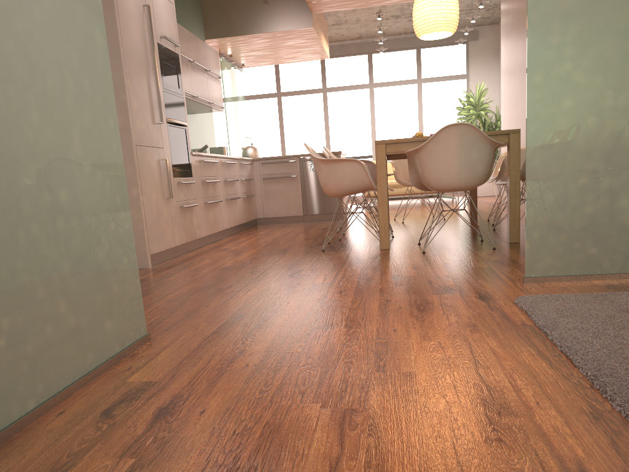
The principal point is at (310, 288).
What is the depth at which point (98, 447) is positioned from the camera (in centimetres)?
125

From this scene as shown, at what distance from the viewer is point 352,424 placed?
1.27 metres

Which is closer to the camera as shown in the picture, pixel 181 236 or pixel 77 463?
pixel 77 463

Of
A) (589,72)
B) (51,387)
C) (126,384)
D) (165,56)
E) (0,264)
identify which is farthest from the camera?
(165,56)

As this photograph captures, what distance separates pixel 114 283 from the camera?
1883 mm

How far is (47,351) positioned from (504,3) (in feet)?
25.6

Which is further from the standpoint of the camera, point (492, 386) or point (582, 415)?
point (492, 386)

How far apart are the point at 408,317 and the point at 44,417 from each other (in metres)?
1.34

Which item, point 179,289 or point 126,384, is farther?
point 179,289

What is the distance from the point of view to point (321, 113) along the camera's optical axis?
472 inches

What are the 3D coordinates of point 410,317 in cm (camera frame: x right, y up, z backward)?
(40, -12, -217)

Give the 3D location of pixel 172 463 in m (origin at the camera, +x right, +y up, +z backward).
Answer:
(-0.29, -0.37, -1.15)

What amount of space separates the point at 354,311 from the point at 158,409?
1094 mm

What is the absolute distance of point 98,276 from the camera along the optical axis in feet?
5.85

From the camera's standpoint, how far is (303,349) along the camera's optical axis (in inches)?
73.4

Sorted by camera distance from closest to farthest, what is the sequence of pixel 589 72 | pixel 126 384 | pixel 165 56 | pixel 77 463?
pixel 77 463 < pixel 126 384 < pixel 589 72 < pixel 165 56

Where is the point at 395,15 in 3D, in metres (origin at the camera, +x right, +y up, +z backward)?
(1.58, 5.03, -9.99)

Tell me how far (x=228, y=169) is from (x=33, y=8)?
15.5 feet

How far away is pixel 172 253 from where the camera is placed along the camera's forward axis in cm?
456

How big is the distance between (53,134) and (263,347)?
3.09 feet

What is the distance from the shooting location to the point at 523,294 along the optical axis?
2412mm

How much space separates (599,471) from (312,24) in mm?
7646

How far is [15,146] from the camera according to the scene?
1410mm
